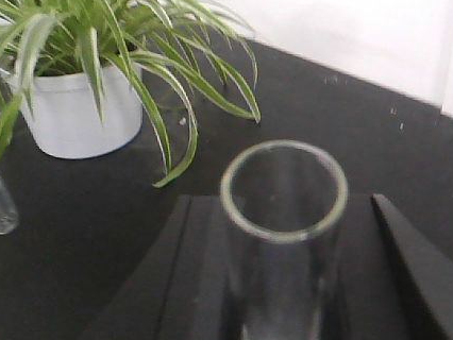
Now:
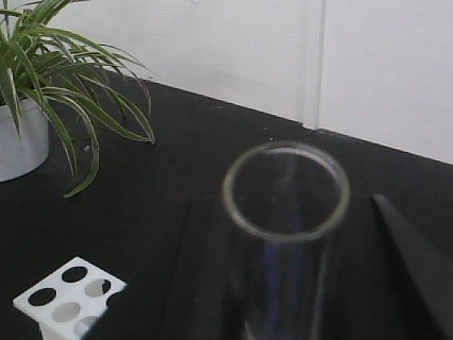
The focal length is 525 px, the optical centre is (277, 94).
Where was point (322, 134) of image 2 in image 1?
out of view
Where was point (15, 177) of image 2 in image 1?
[102, 153]
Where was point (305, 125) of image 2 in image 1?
[445, 111]
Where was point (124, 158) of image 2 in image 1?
[225, 138]
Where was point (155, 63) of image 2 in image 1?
[262, 20]
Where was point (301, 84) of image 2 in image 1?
[445, 58]
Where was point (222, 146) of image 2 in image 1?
[341, 130]
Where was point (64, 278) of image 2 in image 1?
hidden
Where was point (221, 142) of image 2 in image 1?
[340, 126]
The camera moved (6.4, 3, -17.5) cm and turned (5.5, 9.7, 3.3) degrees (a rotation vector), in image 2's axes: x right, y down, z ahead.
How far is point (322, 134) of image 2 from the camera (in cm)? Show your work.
Same point in image 1: out of view, so can't triangulate
Depth: about 94.9 cm
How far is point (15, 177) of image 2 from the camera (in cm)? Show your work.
Same point in image 1: (102, 153)
Lens distortion: small
Without the rotation = (102, 153) rotated by (-5.5, -9.7, -3.3) degrees = (-2, 225)
Disparity in y = 225 - 177 = 48 px
Pixels from centre = 225 - 94 = 131 px
Depth = (focal length * move down - pixels from centre * move ahead) / disparity = (525 * 3 - 131 * (-17.5)) / 48 = (1575 - (-2292.5)) / 48 = 3867.5 / 48 = 80.6 cm
